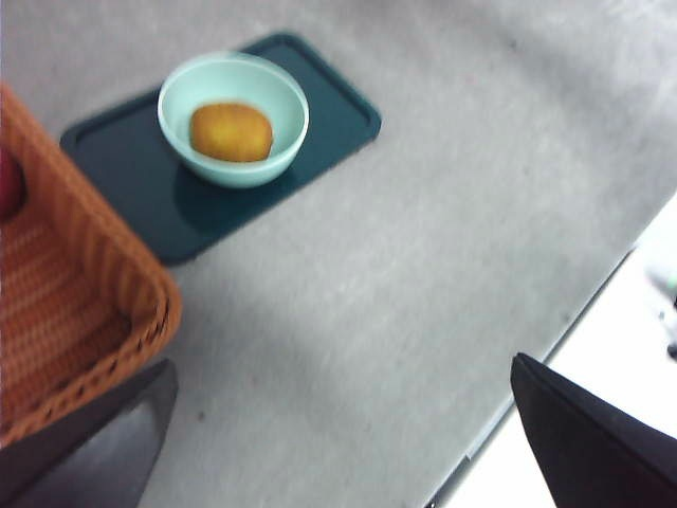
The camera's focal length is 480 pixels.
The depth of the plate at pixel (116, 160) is 0.42 m.
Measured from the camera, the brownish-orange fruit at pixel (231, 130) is 0.40 m away.
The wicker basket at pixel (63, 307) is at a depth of 0.35 m.
